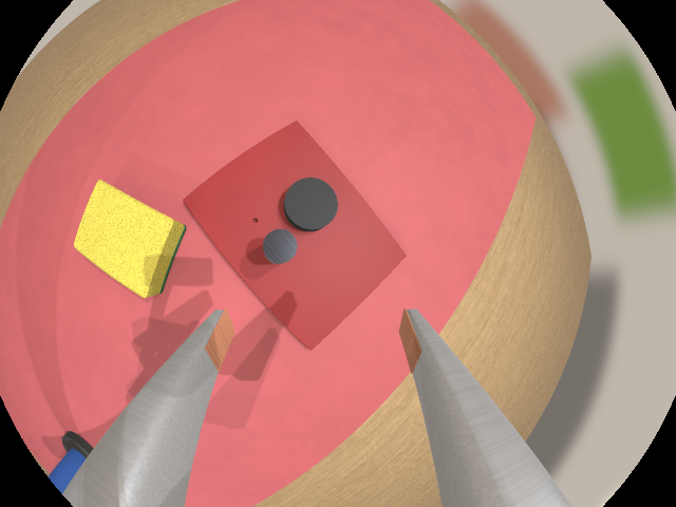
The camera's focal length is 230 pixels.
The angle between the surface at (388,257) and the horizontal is 0 deg.
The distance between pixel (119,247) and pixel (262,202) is 14 cm.
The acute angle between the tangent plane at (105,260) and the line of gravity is 90 deg.
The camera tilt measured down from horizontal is 72 deg.
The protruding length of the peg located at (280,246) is 5 cm.
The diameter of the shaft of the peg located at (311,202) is 5 cm.
